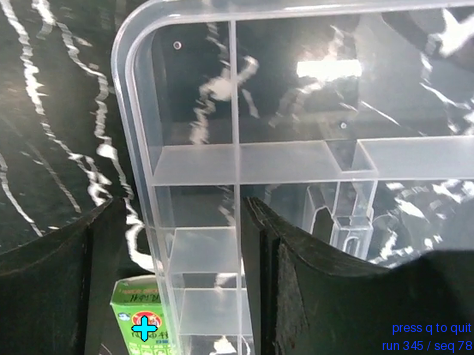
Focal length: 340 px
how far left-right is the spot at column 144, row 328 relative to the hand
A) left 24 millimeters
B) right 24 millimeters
A) left 24 millimeters
